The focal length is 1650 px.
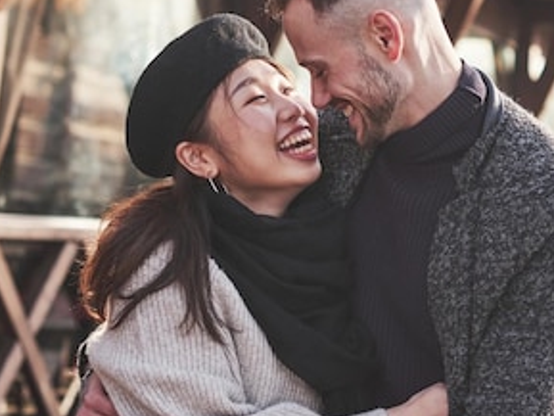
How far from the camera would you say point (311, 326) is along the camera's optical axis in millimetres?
2601

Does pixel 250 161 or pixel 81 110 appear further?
pixel 81 110

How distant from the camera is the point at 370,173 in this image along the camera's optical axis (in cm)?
281

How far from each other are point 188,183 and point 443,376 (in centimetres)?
52

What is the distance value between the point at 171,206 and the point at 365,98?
357 mm

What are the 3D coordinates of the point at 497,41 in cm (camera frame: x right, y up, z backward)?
(159, 121, -1200)

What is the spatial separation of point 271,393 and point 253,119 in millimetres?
451

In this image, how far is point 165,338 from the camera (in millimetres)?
2521

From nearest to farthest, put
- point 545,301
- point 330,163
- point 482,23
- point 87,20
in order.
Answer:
point 545,301 < point 330,163 < point 87,20 < point 482,23

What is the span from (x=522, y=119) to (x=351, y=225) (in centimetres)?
34

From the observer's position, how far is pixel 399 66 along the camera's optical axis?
2631mm

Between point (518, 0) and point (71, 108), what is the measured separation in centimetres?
555

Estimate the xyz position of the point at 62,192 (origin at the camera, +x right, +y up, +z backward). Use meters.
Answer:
(-0.97, 0.07, -7.40)

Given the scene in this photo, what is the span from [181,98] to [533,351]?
718 millimetres

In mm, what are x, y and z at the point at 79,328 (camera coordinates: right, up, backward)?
(-923, -565, -7673)

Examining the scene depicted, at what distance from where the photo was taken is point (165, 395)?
2.49 metres

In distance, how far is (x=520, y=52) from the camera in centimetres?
1225

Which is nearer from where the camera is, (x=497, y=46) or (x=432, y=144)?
(x=432, y=144)

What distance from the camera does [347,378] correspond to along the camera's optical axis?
8.51 ft

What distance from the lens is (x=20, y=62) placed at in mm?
6956

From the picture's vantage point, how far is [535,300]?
7.97 ft

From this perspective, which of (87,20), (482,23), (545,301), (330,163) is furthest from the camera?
(482,23)

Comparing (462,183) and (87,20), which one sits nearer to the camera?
(462,183)
